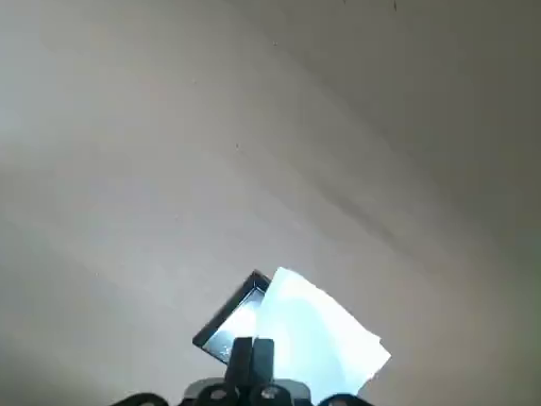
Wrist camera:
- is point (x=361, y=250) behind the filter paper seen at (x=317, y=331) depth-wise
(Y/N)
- Y.
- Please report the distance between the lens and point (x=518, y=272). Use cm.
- 54.4 cm.
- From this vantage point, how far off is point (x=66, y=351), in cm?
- 54.9 cm.
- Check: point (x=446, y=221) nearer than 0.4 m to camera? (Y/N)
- N.
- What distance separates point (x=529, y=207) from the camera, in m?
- 0.515 m.
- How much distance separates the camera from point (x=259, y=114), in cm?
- 46.4 cm.
